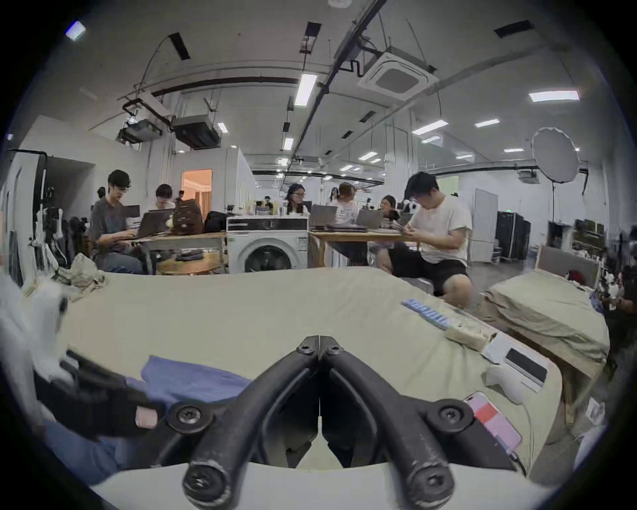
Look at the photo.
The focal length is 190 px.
The z-distance from the camera to the spot at pixel 236,141 is 6.1 m.
Looking at the spot at pixel 232,364 and the spot at pixel 184,284, what sits nearer the lens is the spot at pixel 232,364.
The spot at pixel 214,109 is at a depth of 4.3 m.
Comparing how far the spot at pixel 430,288 and the spot at pixel 460,163 are from the camera, the farther is the spot at pixel 460,163.
In camera coordinates, the spot at pixel 280,132 has a depth of 6.1 m.
Going straight from the spot at pixel 430,288 to the spot at pixel 280,132 covers 7.3 m.
